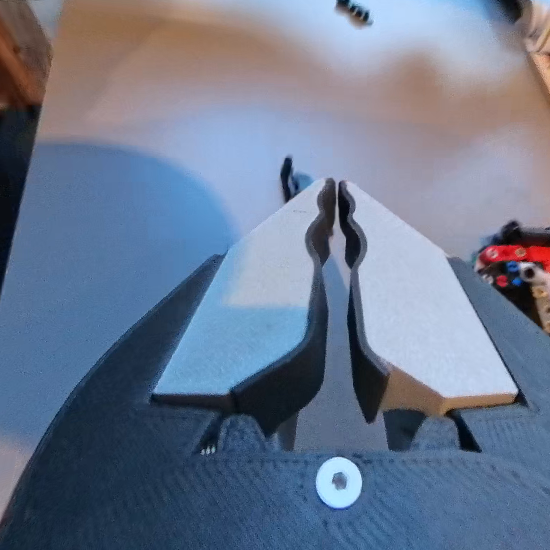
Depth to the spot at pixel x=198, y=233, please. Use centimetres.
20.9 cm
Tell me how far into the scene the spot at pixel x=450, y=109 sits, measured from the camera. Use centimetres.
25.2 cm
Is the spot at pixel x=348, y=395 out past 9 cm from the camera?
yep
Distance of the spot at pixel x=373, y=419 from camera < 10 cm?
nope
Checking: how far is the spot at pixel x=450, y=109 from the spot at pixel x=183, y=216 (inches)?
8.0 in
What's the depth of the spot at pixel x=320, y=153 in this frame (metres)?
0.232 m
